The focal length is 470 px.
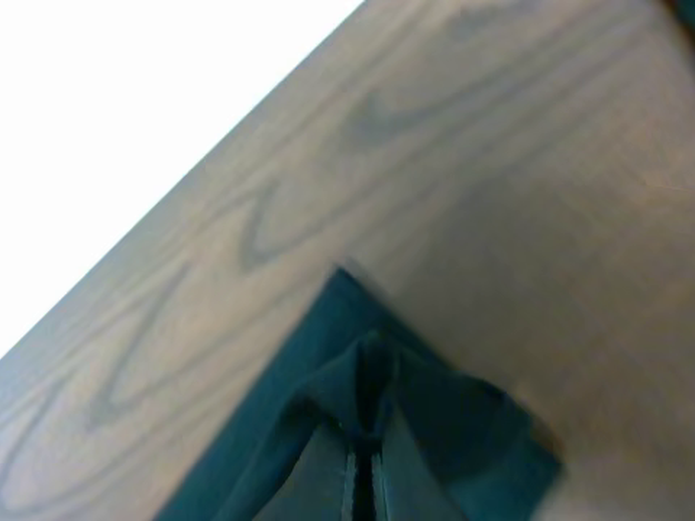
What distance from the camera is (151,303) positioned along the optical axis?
295mm

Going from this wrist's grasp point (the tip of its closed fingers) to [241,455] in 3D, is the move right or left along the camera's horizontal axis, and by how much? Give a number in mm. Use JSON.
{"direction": "left", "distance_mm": 53}

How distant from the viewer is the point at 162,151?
0.300 meters

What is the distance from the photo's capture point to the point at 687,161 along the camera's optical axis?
168 mm

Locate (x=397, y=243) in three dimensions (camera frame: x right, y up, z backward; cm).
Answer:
(2.4, 0.8, -22.0)

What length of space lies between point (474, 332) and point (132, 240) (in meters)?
0.243

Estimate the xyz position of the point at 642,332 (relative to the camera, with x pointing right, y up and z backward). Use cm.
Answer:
(10.3, -2.5, -16.0)

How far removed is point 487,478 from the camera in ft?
0.541

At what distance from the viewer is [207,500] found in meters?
0.227

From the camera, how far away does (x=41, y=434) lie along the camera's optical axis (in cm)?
31.0

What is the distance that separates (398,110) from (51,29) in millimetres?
172

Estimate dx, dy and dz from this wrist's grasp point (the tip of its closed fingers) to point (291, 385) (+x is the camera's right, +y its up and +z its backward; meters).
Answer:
(-0.029, -0.024, -0.126)

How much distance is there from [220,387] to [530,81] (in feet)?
0.700

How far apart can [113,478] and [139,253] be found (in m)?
0.136

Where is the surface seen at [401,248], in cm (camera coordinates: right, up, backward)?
(2.5, 0.6, -21.8)

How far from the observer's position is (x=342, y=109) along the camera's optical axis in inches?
10.37

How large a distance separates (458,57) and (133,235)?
0.780ft

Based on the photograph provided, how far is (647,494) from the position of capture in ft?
0.478

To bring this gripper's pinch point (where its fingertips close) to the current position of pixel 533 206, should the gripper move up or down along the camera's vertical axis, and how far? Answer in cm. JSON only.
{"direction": "up", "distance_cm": 5.7}

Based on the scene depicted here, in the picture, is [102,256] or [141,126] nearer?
[141,126]

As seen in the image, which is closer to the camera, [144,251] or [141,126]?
[141,126]

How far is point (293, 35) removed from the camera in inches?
11.10

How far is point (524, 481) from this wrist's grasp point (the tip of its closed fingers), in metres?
0.099

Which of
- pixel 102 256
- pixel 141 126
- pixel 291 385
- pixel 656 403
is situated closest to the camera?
pixel 656 403

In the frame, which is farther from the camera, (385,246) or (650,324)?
(385,246)

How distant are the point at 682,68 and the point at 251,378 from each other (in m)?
0.233

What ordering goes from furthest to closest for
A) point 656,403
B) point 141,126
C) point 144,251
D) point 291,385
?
1. point 144,251
2. point 141,126
3. point 291,385
4. point 656,403
